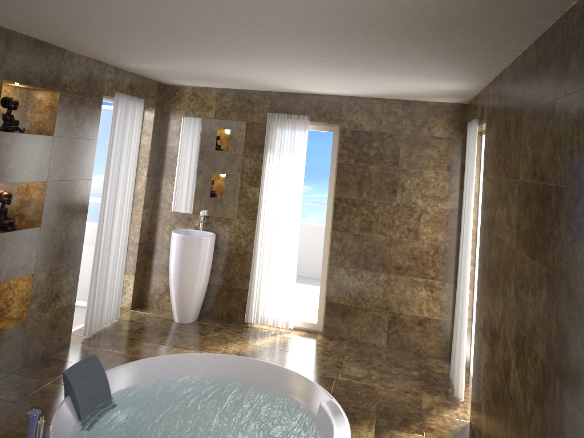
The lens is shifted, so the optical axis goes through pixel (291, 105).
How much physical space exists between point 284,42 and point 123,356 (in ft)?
9.20

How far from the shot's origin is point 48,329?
13.3 ft

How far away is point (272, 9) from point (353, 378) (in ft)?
10.9

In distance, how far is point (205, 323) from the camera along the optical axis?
16.8 ft

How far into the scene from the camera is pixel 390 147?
5129mm

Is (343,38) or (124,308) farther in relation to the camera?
(124,308)

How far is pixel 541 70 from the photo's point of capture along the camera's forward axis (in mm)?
2352

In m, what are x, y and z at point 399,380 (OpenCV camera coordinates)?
(0.91, 2.34, 4.19)

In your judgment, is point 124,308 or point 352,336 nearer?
point 352,336

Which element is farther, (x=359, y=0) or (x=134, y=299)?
(x=134, y=299)

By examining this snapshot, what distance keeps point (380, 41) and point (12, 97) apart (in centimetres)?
292

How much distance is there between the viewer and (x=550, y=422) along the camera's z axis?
6.17 feet

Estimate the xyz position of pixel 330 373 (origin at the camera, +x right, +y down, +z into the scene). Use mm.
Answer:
(327, 2282, 4193)

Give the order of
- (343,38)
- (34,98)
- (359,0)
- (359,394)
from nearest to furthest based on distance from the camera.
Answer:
1. (359,0)
2. (343,38)
3. (359,394)
4. (34,98)

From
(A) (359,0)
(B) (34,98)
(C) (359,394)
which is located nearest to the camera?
(A) (359,0)

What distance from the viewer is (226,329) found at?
4990 mm

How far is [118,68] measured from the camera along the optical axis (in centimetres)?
477

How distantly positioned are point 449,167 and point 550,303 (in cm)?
306

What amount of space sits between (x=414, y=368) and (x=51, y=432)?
3.07 meters

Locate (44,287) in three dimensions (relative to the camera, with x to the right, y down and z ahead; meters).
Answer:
(-1.99, 1.46, 3.97)

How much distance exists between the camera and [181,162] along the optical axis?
18.4 ft

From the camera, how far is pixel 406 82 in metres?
4.12

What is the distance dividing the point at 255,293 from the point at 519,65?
366cm
